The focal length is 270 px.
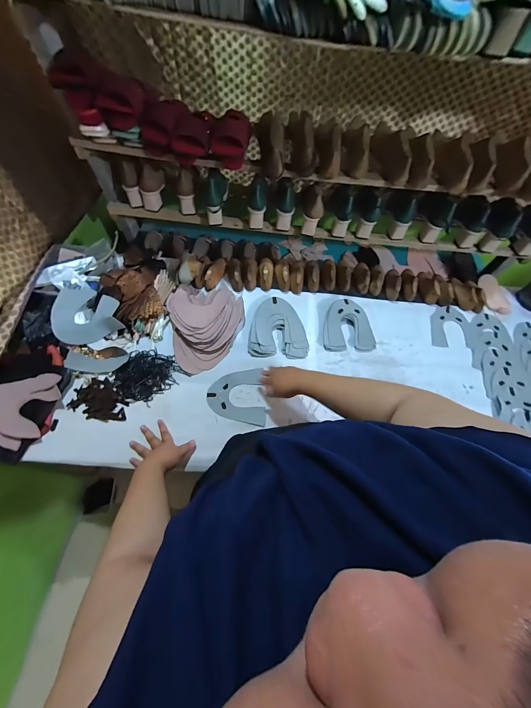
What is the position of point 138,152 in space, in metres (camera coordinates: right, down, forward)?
(-0.341, -0.541, 0.728)

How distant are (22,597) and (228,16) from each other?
1.841m

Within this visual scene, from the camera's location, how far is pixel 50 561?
3.680ft

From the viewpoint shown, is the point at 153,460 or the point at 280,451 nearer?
the point at 280,451

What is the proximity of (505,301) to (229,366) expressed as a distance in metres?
0.984

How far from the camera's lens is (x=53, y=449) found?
675 millimetres

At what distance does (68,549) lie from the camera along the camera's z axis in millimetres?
1212

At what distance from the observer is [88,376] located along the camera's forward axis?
75.8 cm

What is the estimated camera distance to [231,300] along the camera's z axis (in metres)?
0.878

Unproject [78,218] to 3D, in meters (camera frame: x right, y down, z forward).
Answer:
(-0.739, -0.535, 1.073)

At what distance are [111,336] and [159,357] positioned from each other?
0.158 metres

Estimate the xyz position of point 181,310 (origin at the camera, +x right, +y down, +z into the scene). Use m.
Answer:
(-0.257, -0.132, 0.827)

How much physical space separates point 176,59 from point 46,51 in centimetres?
35.8

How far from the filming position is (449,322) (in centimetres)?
91.9

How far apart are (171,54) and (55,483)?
1.606 m

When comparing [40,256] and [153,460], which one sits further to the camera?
[40,256]

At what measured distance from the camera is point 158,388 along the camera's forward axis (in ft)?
2.478

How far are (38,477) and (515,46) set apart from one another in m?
1.870

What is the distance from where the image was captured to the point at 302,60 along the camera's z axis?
0.802 metres

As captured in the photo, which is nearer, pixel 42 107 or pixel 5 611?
pixel 42 107

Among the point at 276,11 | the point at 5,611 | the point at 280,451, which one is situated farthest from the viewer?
the point at 5,611

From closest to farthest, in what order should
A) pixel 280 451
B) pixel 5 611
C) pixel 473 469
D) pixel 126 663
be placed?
pixel 126 663 → pixel 473 469 → pixel 280 451 → pixel 5 611

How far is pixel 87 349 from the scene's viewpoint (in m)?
0.778
